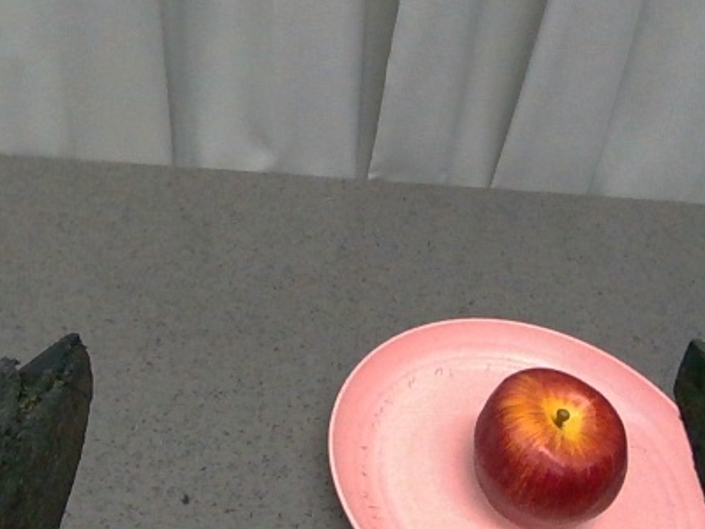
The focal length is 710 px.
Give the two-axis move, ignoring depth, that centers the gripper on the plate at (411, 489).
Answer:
right by 4.7 centimeters and down by 26.4 centimeters
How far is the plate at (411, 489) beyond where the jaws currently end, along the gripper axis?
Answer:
~19.8 centimeters
